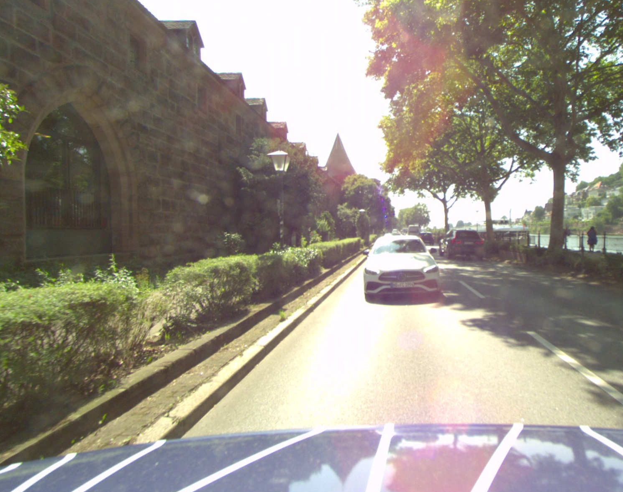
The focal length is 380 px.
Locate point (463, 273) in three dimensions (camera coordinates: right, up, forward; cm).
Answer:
(583, -106, 1371)

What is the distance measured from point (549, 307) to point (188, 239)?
13689 mm

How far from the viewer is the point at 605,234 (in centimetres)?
1936

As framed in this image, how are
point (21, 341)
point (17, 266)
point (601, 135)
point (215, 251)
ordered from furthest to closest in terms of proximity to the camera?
point (601, 135) > point (215, 251) > point (17, 266) > point (21, 341)

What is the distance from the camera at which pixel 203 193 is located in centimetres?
1796

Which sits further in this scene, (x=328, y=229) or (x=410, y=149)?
(x=328, y=229)

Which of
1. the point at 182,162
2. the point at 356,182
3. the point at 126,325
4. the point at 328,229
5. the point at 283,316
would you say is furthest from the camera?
the point at 356,182

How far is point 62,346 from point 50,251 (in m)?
9.40

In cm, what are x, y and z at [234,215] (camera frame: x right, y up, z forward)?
(-340, 147, 1913)

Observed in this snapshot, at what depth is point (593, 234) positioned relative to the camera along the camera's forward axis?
2016 centimetres

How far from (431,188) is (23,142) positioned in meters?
46.9

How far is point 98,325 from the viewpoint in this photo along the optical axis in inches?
142

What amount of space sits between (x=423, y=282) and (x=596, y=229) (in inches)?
735

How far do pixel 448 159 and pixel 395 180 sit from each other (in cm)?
2203

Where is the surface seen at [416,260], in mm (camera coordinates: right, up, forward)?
(2772, -380, 9551)

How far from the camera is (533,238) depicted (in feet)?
95.2

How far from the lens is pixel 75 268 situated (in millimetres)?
9521

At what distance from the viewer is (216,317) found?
242 inches

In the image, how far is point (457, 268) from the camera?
15.4 meters

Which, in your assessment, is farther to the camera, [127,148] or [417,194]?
[417,194]

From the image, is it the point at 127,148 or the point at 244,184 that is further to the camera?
the point at 244,184

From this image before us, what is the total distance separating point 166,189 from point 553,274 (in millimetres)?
14387

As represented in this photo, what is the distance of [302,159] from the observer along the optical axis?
19.6 metres
